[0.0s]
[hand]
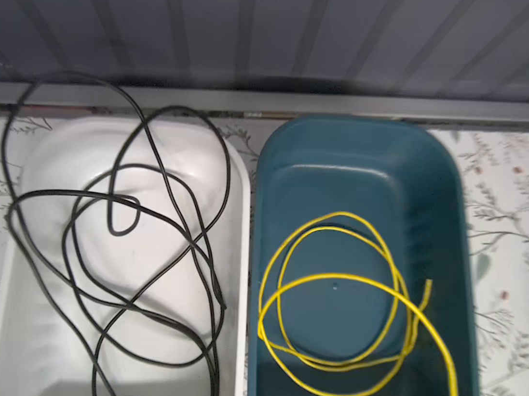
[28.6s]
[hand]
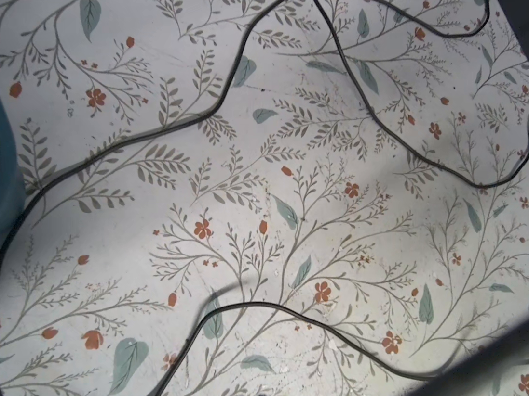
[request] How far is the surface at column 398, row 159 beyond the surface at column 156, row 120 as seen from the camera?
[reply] 81 millimeters
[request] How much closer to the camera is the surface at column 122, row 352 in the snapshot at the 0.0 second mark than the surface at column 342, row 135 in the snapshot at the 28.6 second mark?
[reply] 48 millimeters
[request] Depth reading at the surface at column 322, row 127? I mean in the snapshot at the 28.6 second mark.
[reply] 298 millimeters
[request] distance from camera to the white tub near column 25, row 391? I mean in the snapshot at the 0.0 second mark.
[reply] 214 millimeters
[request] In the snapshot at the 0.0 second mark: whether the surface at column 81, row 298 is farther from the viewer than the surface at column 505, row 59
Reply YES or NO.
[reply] NO
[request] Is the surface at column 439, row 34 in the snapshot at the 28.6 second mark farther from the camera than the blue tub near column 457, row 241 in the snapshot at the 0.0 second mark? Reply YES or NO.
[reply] YES
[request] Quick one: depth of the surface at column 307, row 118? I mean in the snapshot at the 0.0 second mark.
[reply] 268 millimeters
